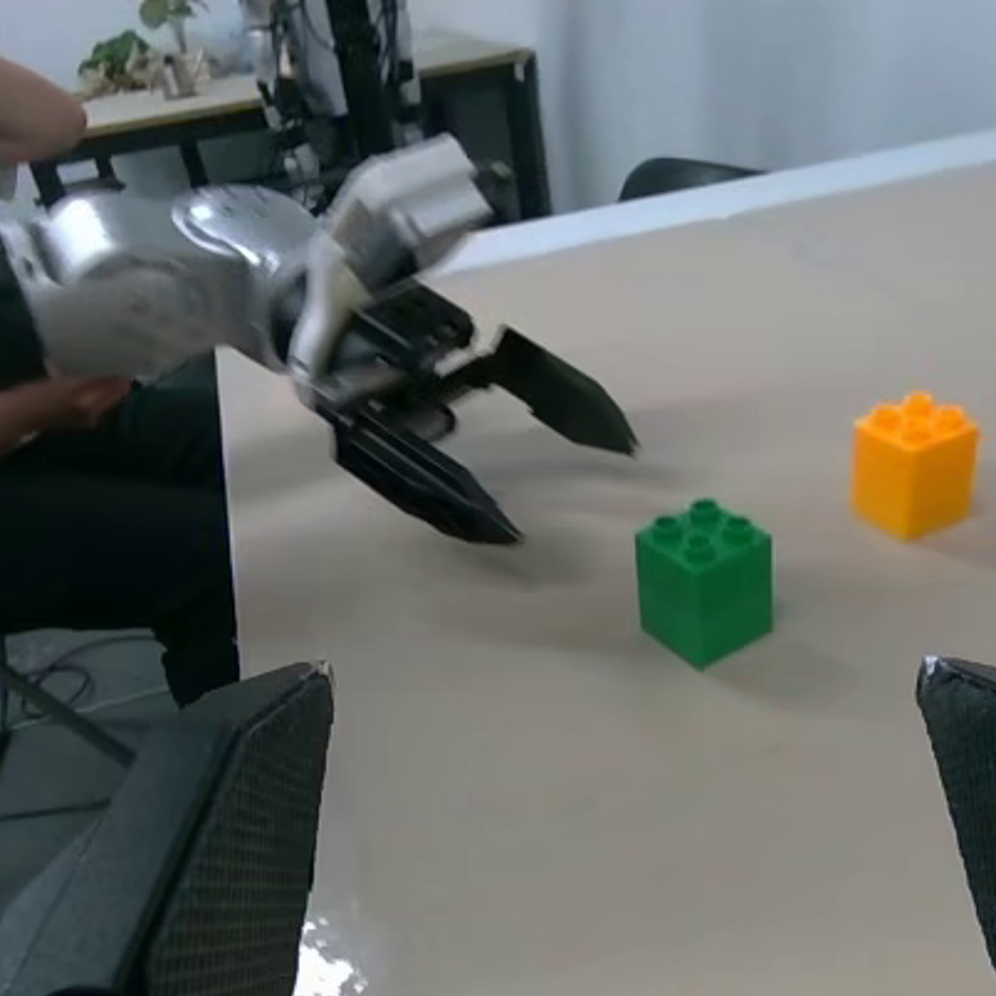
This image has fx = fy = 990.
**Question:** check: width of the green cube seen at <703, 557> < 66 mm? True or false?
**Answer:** True.

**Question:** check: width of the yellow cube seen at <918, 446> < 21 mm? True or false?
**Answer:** False.

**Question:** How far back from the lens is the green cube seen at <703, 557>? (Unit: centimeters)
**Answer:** 27.9 cm.

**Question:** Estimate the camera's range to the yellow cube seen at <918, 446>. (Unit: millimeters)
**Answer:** 324 mm.

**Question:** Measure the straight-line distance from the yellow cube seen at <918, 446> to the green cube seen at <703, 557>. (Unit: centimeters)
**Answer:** 9.9 cm.

